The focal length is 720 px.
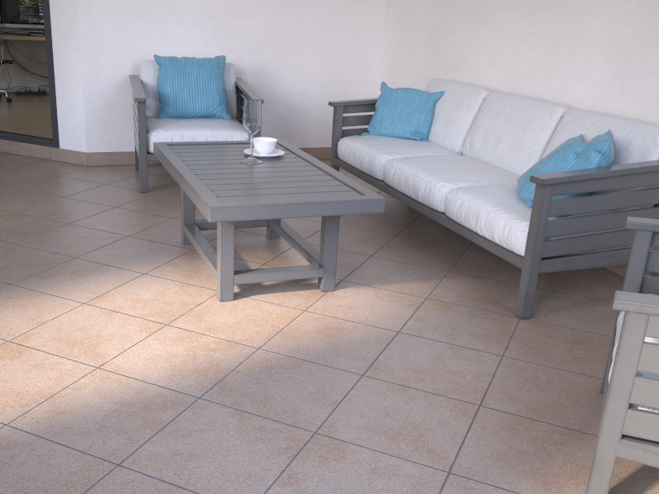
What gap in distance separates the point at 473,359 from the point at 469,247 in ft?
4.38

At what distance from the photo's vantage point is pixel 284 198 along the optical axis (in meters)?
2.79

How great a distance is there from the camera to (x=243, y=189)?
2902 mm

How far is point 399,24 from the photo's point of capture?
549 centimetres

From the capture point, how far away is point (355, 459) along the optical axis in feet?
6.53

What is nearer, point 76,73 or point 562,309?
point 562,309

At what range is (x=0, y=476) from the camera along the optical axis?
5.95 ft

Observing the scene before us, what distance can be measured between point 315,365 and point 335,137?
96.8 inches

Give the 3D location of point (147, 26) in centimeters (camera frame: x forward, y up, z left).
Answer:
(504, 154, 127)

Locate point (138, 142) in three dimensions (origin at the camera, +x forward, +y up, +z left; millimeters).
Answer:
(4460, 646, 1185)

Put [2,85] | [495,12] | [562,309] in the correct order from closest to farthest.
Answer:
[562,309] < [495,12] < [2,85]

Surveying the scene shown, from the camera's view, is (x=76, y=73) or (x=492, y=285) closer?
(x=492, y=285)

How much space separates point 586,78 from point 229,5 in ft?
8.70

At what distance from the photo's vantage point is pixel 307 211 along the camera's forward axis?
275 centimetres

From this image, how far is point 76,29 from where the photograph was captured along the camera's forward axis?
4894 millimetres

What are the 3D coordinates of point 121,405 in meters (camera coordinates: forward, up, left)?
(2.17, -0.49, 0.64)

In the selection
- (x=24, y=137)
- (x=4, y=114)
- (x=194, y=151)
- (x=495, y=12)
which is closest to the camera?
(x=194, y=151)

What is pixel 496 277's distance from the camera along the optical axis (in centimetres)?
346

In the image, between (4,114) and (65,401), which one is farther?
(4,114)

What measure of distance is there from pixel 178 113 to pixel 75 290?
2.09 meters

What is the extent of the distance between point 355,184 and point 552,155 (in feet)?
2.80

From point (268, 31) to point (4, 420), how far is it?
396 centimetres

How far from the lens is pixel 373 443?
2.07m
